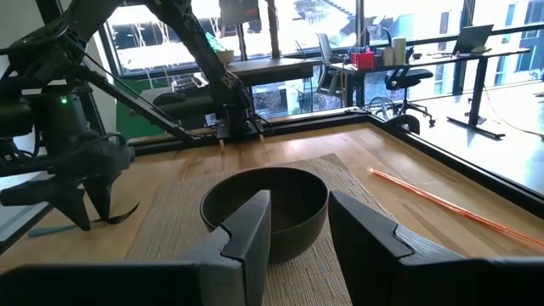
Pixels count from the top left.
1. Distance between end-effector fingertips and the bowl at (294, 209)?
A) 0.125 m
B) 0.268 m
B
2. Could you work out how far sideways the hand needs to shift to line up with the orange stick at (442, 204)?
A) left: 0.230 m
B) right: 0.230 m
B
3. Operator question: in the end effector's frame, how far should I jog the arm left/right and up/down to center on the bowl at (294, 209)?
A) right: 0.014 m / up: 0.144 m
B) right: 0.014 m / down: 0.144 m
B
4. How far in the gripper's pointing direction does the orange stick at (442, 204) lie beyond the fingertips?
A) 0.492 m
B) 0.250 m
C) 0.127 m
B
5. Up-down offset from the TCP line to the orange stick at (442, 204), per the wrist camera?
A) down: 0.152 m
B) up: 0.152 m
A
